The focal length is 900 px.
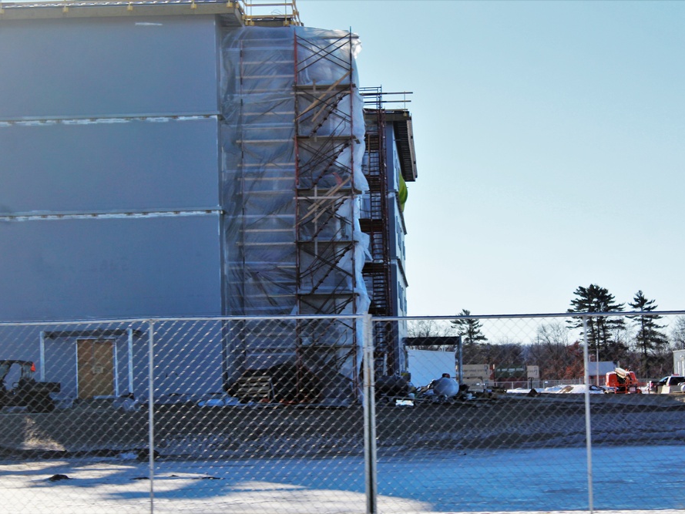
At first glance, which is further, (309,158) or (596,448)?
(309,158)

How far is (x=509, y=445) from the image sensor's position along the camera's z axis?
19499 mm

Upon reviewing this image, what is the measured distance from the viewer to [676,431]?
21.2 meters

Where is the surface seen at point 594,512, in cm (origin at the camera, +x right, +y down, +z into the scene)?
(296, 300, 1054)

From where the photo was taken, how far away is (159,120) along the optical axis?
33.1m

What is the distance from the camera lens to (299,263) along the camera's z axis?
33316 millimetres

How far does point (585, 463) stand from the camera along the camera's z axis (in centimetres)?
1561

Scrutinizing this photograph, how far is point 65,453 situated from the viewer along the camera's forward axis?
1903cm

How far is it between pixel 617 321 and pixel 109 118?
21829 mm

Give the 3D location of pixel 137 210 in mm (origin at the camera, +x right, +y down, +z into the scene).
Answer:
(-7443, -1680, 32861)

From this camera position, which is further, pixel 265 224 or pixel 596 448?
pixel 265 224

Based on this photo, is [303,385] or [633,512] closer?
[633,512]

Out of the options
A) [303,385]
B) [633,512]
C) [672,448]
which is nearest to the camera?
[633,512]

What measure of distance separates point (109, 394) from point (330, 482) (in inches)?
765

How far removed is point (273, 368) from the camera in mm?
32363

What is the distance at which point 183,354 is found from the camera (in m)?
30.9

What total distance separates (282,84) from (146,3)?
5.76 metres

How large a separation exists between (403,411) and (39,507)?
15.5 m

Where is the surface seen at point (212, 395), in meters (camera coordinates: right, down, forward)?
(-4.49, 4.78, 31.13)

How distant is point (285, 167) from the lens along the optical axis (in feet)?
111

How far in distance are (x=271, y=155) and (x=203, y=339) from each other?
7.89 m

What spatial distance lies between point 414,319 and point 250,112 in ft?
82.9

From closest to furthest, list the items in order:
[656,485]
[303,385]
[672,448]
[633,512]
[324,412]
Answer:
1. [633,512]
2. [656,485]
3. [672,448]
4. [324,412]
5. [303,385]
